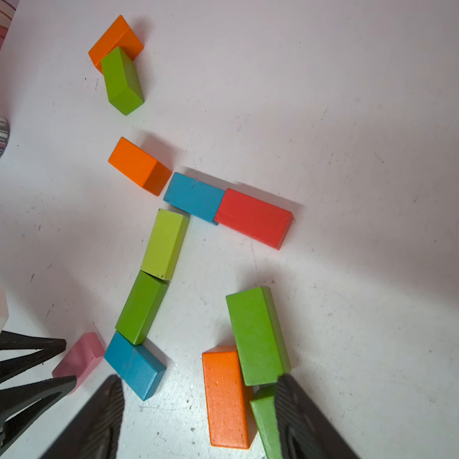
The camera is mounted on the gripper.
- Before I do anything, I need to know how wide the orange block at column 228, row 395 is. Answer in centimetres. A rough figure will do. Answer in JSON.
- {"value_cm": 3}
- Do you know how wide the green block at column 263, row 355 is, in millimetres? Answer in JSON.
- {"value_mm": 33}
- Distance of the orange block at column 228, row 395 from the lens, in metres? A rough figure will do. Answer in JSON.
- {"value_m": 0.19}
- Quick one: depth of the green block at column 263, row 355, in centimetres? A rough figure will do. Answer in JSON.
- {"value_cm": 19}
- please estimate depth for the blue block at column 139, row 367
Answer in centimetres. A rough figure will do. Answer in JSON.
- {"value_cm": 24}
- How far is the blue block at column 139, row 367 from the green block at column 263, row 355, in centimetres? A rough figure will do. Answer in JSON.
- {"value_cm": 12}
